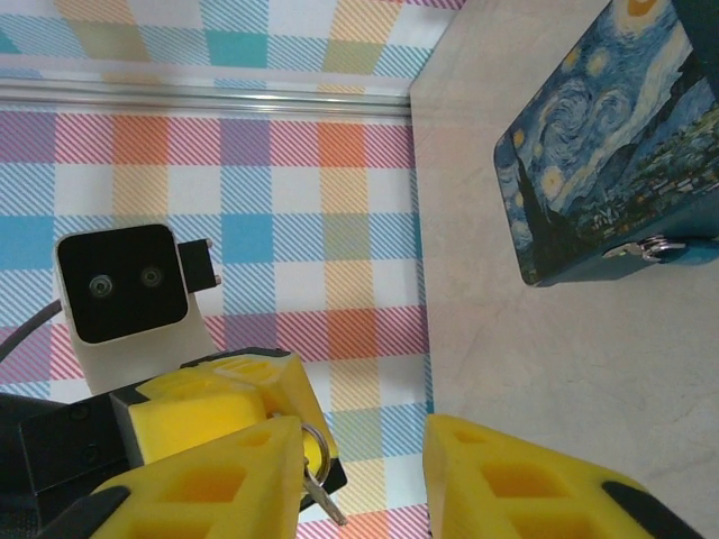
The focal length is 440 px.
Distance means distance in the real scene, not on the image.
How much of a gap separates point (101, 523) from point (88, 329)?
0.128 meters

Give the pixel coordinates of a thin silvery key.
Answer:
(324, 501)

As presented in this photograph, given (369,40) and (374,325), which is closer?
(369,40)

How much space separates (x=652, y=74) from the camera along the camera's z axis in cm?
22.3

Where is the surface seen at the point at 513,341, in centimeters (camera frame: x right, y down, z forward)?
(17.8, 7.9, 49.1)

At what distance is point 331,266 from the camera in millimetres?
793

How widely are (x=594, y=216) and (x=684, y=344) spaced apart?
113 mm

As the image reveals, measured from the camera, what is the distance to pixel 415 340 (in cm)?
80.7

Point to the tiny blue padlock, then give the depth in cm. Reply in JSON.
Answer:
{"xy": [688, 249], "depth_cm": 26.0}

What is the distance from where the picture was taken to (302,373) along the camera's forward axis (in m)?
0.132

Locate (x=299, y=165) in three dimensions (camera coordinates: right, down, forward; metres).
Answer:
(-0.100, -0.192, 0.806)

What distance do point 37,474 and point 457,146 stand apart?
0.584m

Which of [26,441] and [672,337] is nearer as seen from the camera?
[26,441]

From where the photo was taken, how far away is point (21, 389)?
2.194 ft

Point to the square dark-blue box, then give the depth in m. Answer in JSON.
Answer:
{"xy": [595, 146], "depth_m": 0.262}

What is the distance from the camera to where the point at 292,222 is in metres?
0.789

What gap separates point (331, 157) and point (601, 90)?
604 millimetres

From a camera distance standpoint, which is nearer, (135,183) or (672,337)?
(672,337)

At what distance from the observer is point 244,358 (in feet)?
0.506

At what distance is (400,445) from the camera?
30.64 inches
